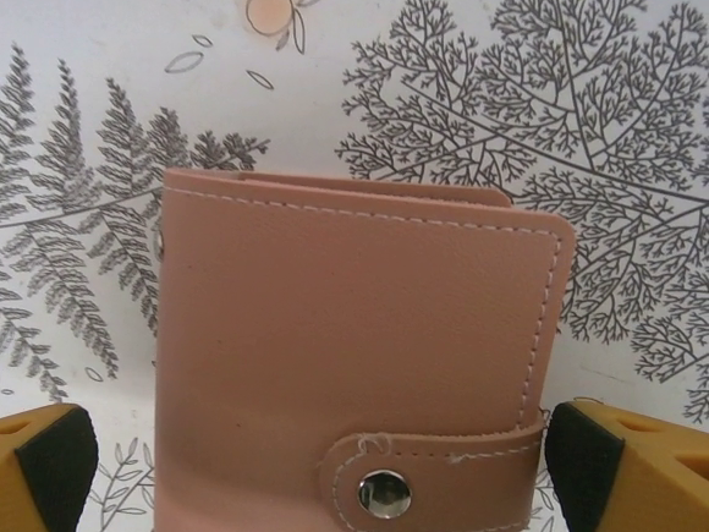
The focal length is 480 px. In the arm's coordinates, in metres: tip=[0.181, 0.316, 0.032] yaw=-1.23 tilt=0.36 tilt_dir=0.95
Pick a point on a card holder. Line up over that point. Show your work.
Card holder: at (356, 363)
Where the gripper would land: (322, 427)
Error right in the image ~ 0.007 m
Error up in the image ~ 0.018 m
Image right, in the arm's axes = (cos(yaw), sin(yaw)) = (cos(-1.23), sin(-1.23)) = (0.334, -0.942)
Image up, in the arm's axes = (-sin(yaw), cos(yaw)) = (0.942, 0.334)
Move = error right * image right + error up * image up = 0.007 * (0.334, -0.942) + 0.018 * (0.942, 0.334) = (0.019, -0.001) m
Target = tip + move = (0.181, 0.316) + (0.019, -0.001) = (0.200, 0.315) m
Length of the move = sqrt(0.019**2 + (-0.001)**2) = 0.019 m
Lined up before the move (within 0.02 m)? 0.019 < 0.02, so yes
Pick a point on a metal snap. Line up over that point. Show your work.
Metal snap: at (384, 494)
Where the gripper would land: (322, 427)
Error right in the image ~ 0.013 m
Error up in the image ~ -0.007 m
Image right, in the arm's axes = (cos(yaw), sin(yaw)) = (cos(-1.23), sin(-1.23)) = (0.334, -0.942)
Image up, in the arm's axes = (-sin(yaw), cos(yaw)) = (0.942, 0.334)
Move = error right * image right + error up * image up = 0.013 * (0.334, -0.942) + (-0.007) * (0.942, 0.334) = (-0.002, -0.015) m
Target = tip + move = (0.181, 0.316) + (-0.002, -0.015) = (0.179, 0.301) m
Length of the move = sqrt((-0.002)**2 + (-0.015)**2) = 0.015 m
Lined up before the move (within 0.02 m)? 0.015 < 0.02, so yes
